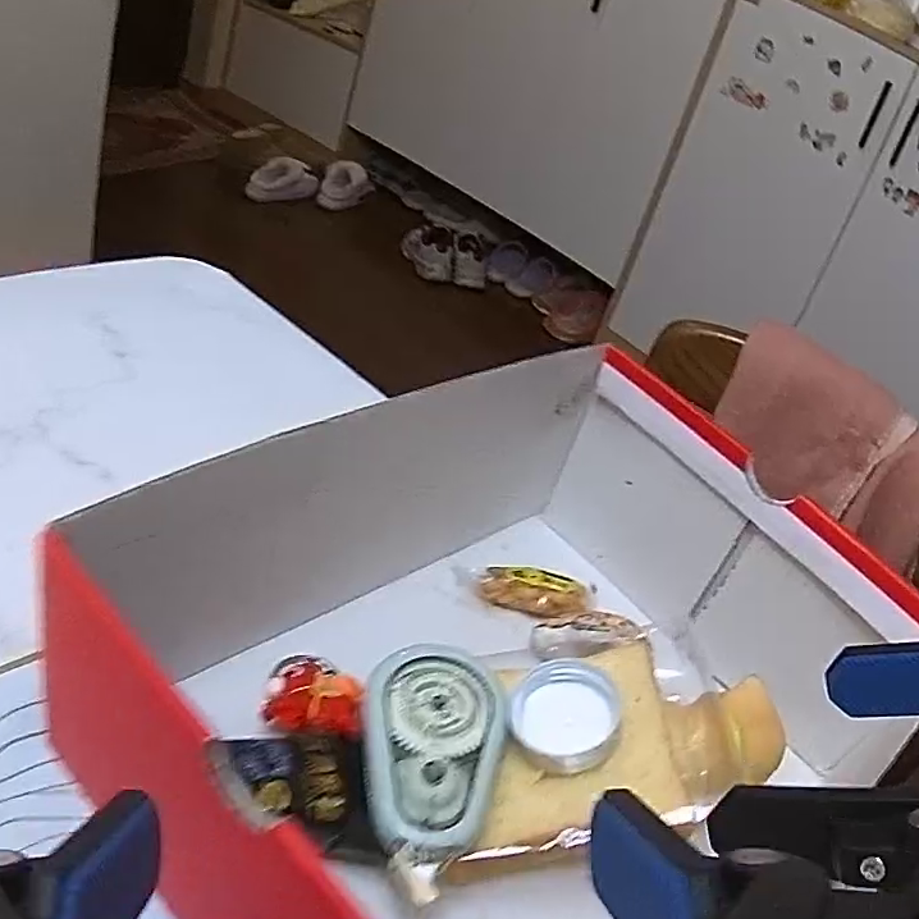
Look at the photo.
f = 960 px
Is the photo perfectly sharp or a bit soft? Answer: A bit soft and blurry.
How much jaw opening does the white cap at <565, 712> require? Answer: About 41 mm.
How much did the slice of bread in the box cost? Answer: The photo doesn't show what the bread cost, so I can't tell.
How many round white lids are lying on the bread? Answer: There is one round white lid on the bread.
